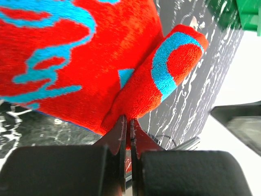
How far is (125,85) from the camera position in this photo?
149mm

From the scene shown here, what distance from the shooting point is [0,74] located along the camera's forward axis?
0.08m

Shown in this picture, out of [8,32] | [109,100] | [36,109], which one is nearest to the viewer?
[8,32]

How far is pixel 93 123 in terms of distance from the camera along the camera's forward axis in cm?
13.9

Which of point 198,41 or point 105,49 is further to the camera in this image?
point 198,41

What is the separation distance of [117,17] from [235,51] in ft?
2.17

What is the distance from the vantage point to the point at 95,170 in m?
0.03

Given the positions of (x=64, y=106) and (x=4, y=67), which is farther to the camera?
(x=64, y=106)

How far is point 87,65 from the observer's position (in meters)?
0.12

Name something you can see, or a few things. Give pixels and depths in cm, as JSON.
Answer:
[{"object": "red towel", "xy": [78, 57], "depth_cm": 10.9}]

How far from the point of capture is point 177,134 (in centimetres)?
42.9

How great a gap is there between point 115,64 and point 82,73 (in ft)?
0.11

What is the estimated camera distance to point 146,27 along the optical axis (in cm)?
14.7

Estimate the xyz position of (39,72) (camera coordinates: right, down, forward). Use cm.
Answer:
(-5.5, -1.6, 9.5)

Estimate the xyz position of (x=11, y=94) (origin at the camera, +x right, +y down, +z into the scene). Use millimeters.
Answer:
(-70, -3, 91)

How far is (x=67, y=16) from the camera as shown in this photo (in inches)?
3.69

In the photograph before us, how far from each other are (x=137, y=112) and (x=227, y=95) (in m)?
0.71

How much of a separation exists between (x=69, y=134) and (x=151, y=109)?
80 mm
